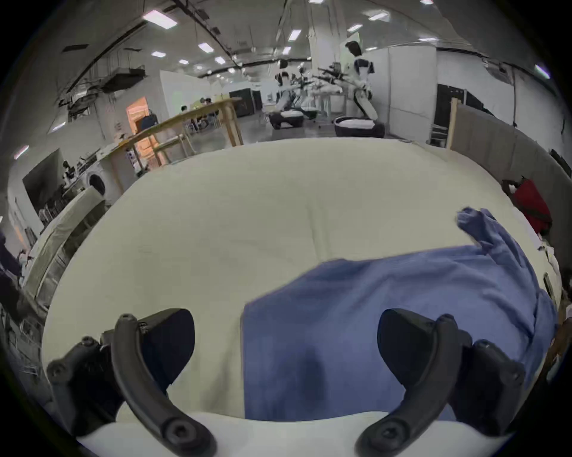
Find which of point (399, 174) and point (149, 264) lies farther from the camera.
A. point (399, 174)
B. point (149, 264)
Answer: A.
Depth-wise, which is further back, point (246, 183) or point (413, 270)?
A. point (413, 270)
B. point (246, 183)
Answer: B.
Where along the depth axis is point (284, 303), counting from the camera?
A. 0.25 m
B. 0.18 m
Answer: B.
Compute the norm of the vector from point (413, 270) to point (246, 183).
A. 0.28 m
B. 0.41 m
Answer: B.
What is the distance between the camera and point (192, 240)?
A. 0.28 m
B. 1.20 m
C. 0.58 m
D. 0.14 m
Answer: A.
Can you tell how far point (222, 153) is from the camera?
A. 1.05 m
B. 1.58 m
C. 0.46 m
D. 0.70 m
Answer: D.
Estimate the real-world distance between point (149, 264) and point (284, 303).
A. 0.10 m
B. 0.26 m
C. 0.16 m
Answer: B.
How far is point (399, 174) to point (192, 240)?
A. 0.55 m
B. 0.36 m
Answer: A.
